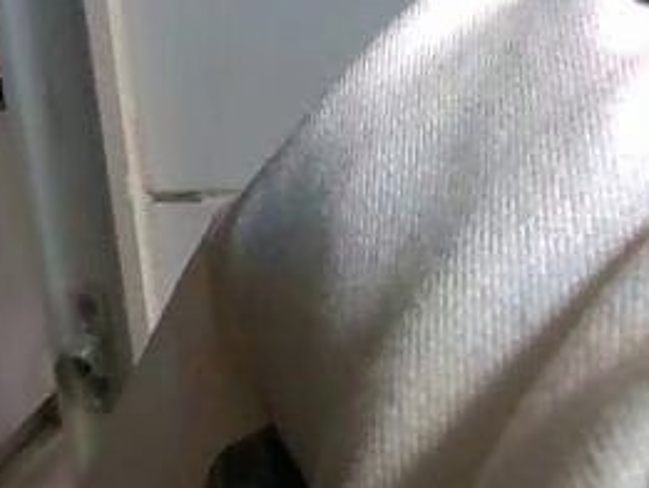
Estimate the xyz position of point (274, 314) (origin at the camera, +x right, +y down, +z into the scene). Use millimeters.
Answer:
(-4, 7, 90)

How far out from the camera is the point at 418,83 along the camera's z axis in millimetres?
93

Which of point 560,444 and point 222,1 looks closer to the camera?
point 560,444

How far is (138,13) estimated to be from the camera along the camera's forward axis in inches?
16.51

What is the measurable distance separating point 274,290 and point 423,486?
3.1 centimetres

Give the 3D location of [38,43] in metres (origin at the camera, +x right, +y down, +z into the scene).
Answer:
(-0.116, -0.080, 0.415)

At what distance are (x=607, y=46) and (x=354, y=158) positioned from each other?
2.3cm

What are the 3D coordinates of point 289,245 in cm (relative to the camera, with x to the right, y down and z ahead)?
(-0.3, 0.0, 9.2)

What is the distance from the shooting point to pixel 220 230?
4.30 inches

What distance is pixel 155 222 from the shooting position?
44.2 cm

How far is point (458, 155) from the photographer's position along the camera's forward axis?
0.275ft

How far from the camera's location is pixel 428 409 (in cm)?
6.8

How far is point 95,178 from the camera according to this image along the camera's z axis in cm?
43.3

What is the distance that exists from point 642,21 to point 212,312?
0.051 m

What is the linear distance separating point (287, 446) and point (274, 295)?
14 mm

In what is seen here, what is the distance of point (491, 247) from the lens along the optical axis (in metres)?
0.075

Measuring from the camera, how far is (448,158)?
0.276 feet
